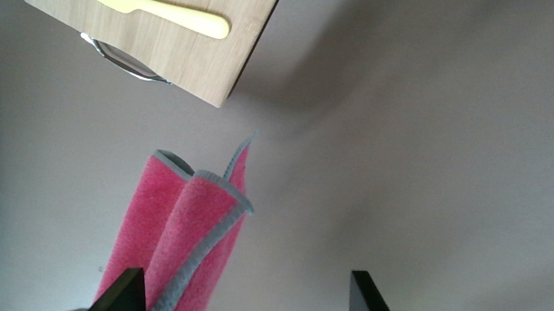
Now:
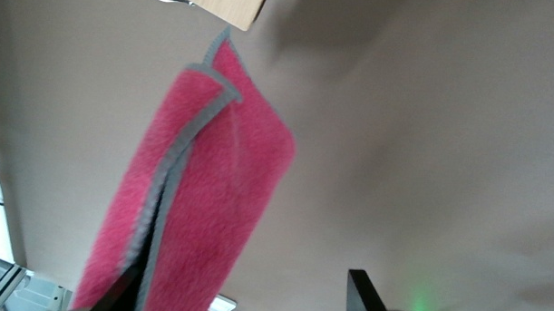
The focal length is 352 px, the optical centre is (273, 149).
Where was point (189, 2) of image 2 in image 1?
[167, 81]
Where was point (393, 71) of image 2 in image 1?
[356, 145]
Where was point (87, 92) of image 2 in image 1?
[68, 155]
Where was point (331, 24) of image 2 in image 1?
[297, 104]
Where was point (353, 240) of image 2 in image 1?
[328, 301]
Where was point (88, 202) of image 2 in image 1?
[63, 260]
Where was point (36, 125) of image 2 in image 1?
[15, 184]
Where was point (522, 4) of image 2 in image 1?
[463, 92]
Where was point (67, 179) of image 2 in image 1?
[43, 236]
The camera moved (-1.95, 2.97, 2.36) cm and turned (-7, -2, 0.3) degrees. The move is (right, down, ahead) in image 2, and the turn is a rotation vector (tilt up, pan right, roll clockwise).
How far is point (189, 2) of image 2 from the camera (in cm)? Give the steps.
Match in image 1: (167, 81)
Lens distortion: small
Corrected for the turn = (167, 81) rotated by (7, 2, -0.3) degrees = (177, 37)
Shift in y = 37 − 2 = 35 px
Pixels from centre = 37 − 149 = -112 px
Depth = (focal length × move down − pixels from centre × move ahead) / shift = (352 × 2.97 − (-112) × 2.36) / 35 = (1045.44 − (-264.32)) / 35 = 1309.76 / 35 = 37.4 cm
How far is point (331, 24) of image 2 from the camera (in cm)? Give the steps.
Match in image 1: (297, 104)
Lens distortion: small
Corrected for the turn = (297, 104) rotated by (7, 2, -0.3) degrees = (310, 59)
Shift in y = 59 − 24 = 35 px
Pixels from centre = 59 − 149 = -90 px
Depth = (focal length × move down − pixels from centre × move ahead) / shift = (352 × 2.97 − (-90) × 2.36) / 35 = (1045.44 − (-212.4)) / 35 = 1257.84 / 35 = 35.9 cm
